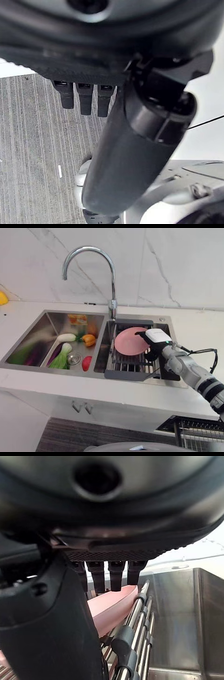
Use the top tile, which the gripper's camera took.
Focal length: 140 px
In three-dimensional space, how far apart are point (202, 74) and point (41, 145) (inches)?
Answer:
approx 27.2 inches
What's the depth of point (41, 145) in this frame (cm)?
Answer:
Looks like 62.7 centimetres.
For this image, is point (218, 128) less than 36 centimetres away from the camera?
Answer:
yes
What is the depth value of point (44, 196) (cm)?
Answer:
Around 56.6 centimetres.
